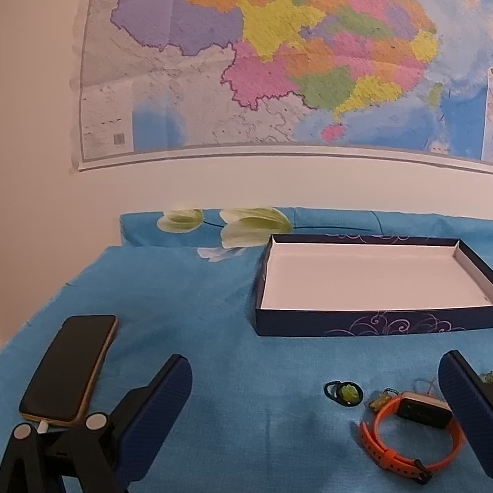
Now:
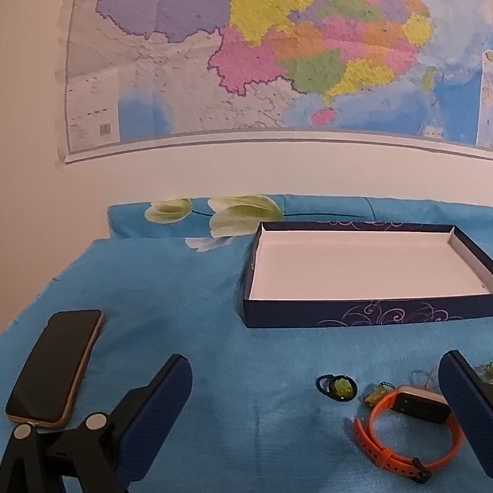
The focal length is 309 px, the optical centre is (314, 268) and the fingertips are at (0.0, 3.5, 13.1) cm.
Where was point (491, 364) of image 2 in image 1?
[492, 373]
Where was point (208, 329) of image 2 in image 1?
[218, 336]
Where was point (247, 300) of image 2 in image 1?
[258, 309]
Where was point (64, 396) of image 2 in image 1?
[79, 396]
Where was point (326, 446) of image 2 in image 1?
[333, 448]
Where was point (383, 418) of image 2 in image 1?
[387, 422]
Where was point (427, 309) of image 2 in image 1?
[431, 320]
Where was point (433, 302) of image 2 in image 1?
[437, 313]
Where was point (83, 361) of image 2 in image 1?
[98, 363]
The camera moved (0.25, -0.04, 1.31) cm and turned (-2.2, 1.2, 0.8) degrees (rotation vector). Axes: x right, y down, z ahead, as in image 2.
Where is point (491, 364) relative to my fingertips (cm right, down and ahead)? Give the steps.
In image 1: (492, 373)
Lens distortion: too large to triangulate
Depth ≈ 22.5 cm
Right of the camera ≈ 15.3 cm
Down from the camera ≈ 8.3 cm
From the fingertips = (right, down, depth) − fingertips = (15.3, 8.3, 22.5) − (0.0, 3.5, 13.1) = (15.3, 4.8, 9.4) cm
Between the fingers? no
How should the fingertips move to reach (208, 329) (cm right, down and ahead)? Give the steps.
In image 1: (218, 336)
Lens distortion: small
With the camera's turn undone = (218, 336) rotated by (2.2, -1.2, -0.8) degrees = (213, 325)
Parallax in x = 213 − 208 = 5 px, too small to triangulate
Depth ≈ 27.2 cm
Right of the camera ≈ -9.9 cm
Down from the camera ≈ 5.7 cm
From the fingertips = (right, down, depth) − fingertips = (-9.9, 5.7, 27.2) − (0.0, 3.5, 13.1) = (-9.9, 2.2, 14.1) cm
Between the fingers? no
